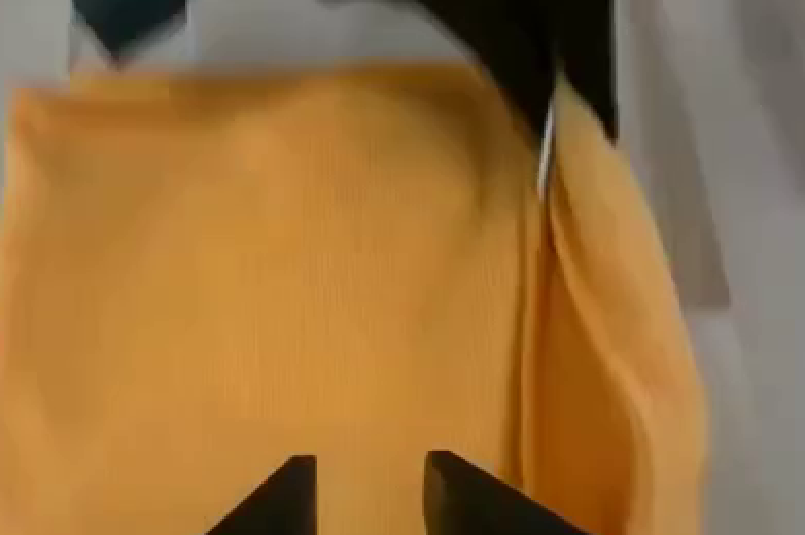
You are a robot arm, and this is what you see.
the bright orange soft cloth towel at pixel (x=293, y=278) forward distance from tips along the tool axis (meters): 0.077
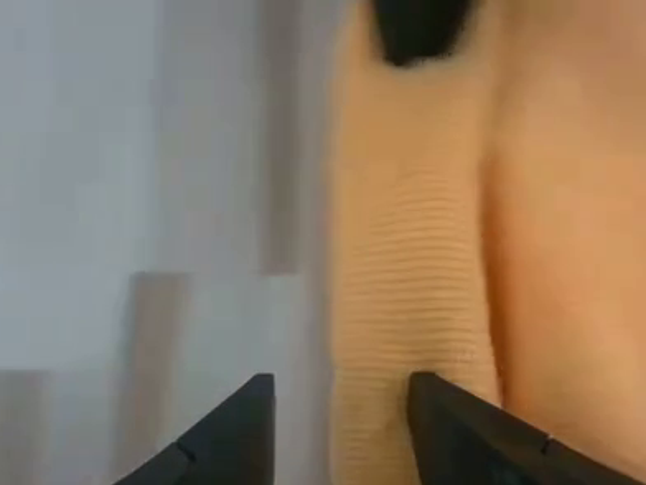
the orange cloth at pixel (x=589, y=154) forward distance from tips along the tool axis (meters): 0.046
